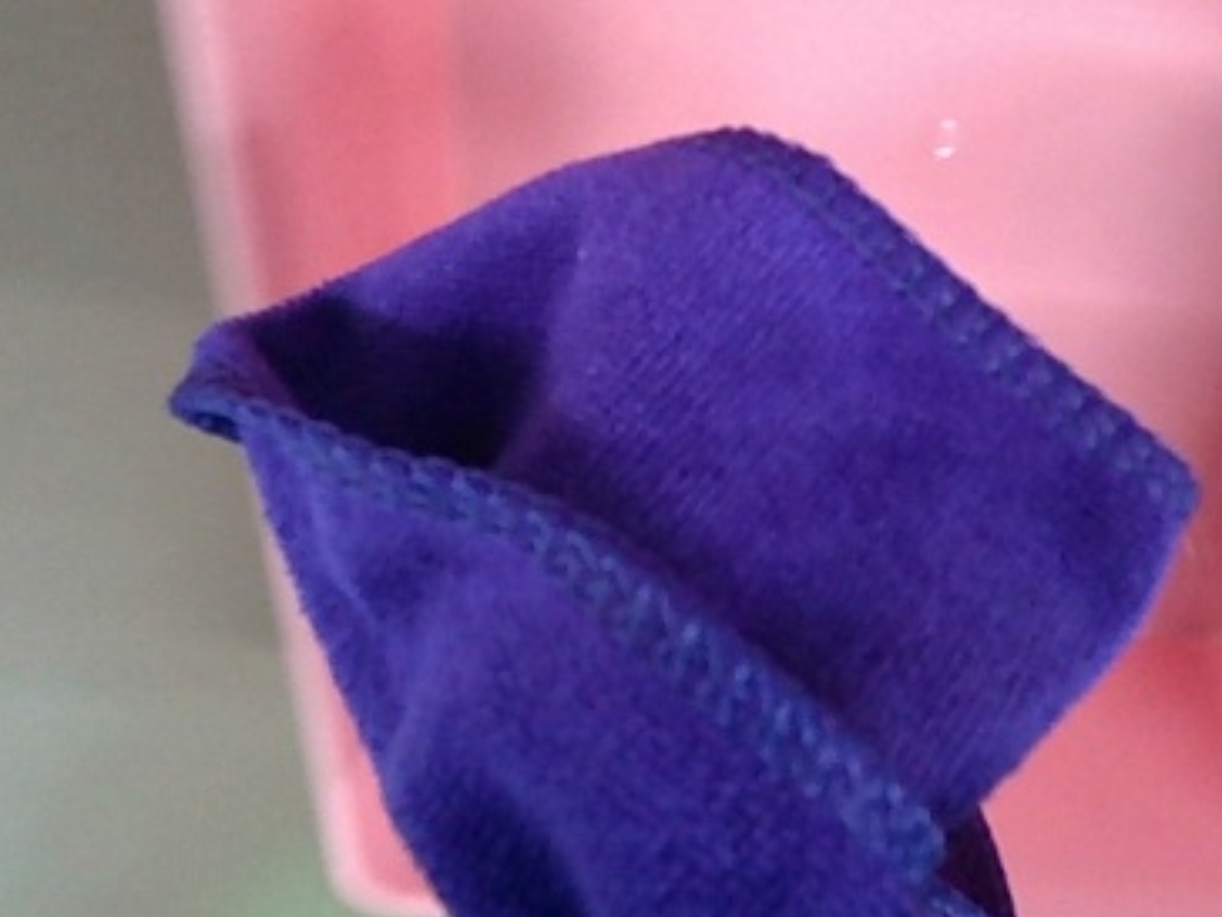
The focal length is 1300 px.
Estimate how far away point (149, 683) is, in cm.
39.6
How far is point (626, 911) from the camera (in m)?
0.10
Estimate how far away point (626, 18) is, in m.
0.27
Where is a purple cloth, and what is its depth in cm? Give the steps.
Location: (710, 545)
Endpoints: (385, 792), (1115, 406)
Size in pixels = √((1115 - 385)² + (792 - 406)²) = 826 px
Actual size ≈ 7.3 cm
Distance = focal length · actual size / size in pixels = 1300 · 7.3 / 826 = 11.5 cm
